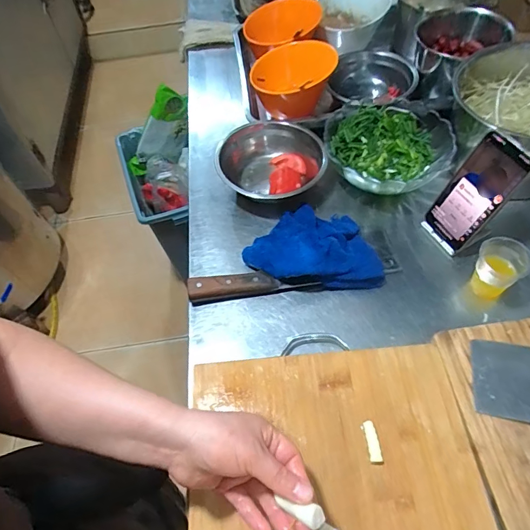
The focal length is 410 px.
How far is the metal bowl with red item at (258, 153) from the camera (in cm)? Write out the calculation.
Edges: (215, 161), (328, 161)
Actual size ≈ 17.7 cm
Apparent size = 328 − 215 = 113 px
Distance = focal length × actual size / apparent size = 410 × 17.7 / 113 = 64.2 cm
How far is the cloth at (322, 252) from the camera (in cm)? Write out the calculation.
Edges: (242, 251), (384, 276)
Actual size ≈ 20.3 cm
Apparent size = √((384 − 242)² + (276 − 251)²) = 144 px
Distance = focal length × actual size / apparent size = 410 × 20.3 / 144 = 57.8 cm
